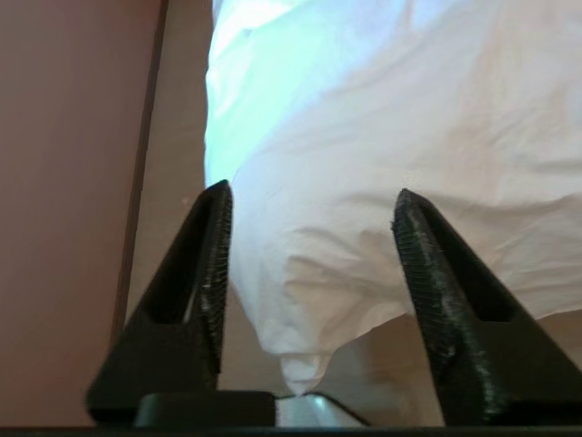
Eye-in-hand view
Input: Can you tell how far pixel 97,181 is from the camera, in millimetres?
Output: About 1353 millimetres.
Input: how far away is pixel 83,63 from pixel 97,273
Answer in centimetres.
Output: About 76.5 centimetres.
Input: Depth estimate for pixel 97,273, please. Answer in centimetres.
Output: About 125.3 centimetres.
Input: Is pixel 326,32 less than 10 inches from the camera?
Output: No.
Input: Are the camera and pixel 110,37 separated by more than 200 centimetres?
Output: No.
